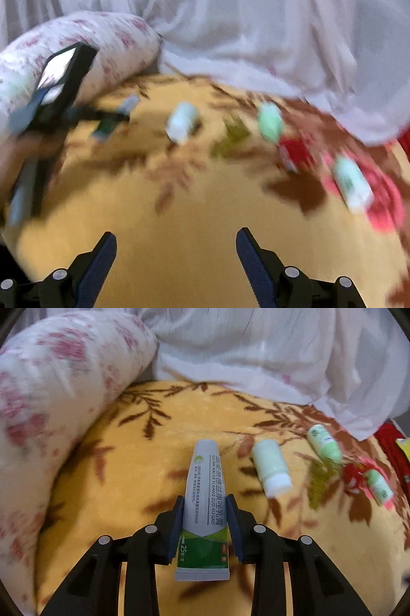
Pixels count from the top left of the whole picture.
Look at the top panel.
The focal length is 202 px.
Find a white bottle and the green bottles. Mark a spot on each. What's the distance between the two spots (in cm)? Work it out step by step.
White bottle: pixel (181, 122), depth ≈ 32.1 cm
Green bottles: pixel (269, 121), depth ≈ 31.3 cm
Offset in the image plane ≈ 15.5 cm
Depth offset = 32.1 - 31.3 = 0.8 cm
Total distance = √(offset in the image plane² + depth offset²) = √(15.5² + 0.8²) = 15.5 cm
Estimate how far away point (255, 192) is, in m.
0.254
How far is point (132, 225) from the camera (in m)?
0.202
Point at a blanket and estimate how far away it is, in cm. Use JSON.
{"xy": [181, 283], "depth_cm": 15.0}
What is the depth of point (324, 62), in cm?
33.2
